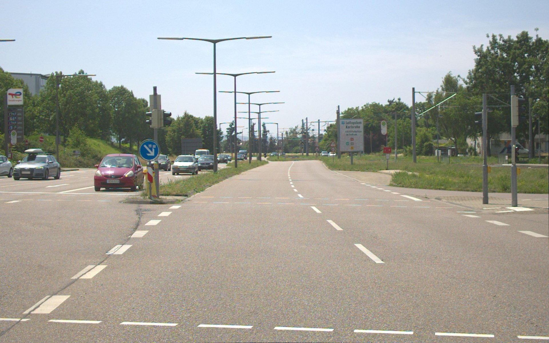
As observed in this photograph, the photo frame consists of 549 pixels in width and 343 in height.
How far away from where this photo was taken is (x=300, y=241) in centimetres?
1721

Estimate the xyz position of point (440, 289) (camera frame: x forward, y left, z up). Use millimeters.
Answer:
(11177, -1916, -1372)

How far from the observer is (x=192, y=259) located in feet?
46.8

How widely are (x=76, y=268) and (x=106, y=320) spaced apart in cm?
429

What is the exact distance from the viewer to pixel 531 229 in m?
20.2

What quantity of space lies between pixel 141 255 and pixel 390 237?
17.9 ft

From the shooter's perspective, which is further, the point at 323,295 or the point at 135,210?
the point at 135,210

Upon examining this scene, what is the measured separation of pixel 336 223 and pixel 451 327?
12.4 m

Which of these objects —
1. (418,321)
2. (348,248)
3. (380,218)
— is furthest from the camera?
(380,218)

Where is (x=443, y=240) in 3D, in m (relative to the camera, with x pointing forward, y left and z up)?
(17.58, -3.06, -1.30)

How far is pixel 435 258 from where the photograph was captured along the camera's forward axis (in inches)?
569

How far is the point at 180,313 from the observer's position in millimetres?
9431

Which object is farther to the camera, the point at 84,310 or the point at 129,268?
the point at 129,268

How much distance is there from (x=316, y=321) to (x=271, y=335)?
81 cm

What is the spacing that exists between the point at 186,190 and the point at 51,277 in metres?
23.5

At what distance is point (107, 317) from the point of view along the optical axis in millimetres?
9177

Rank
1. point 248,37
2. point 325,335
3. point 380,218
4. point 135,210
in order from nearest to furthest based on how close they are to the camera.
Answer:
1. point 325,335
2. point 380,218
3. point 135,210
4. point 248,37

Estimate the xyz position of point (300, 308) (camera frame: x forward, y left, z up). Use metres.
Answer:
(9.72, -0.28, -1.39)

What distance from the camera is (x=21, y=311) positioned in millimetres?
9492

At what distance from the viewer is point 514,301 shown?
1035cm

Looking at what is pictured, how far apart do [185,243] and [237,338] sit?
28.8 feet

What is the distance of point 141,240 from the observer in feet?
56.6
